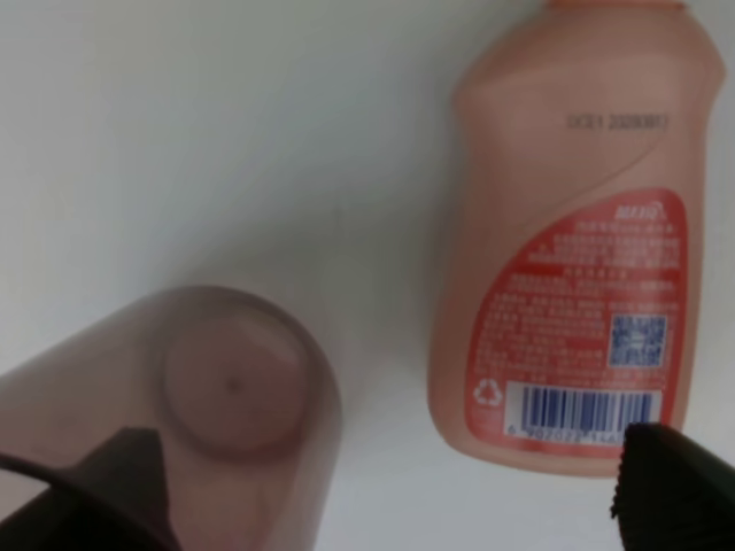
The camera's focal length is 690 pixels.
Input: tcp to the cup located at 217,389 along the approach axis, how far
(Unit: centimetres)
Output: That'd be 5.7 cm.
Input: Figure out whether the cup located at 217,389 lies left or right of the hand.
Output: That's left.
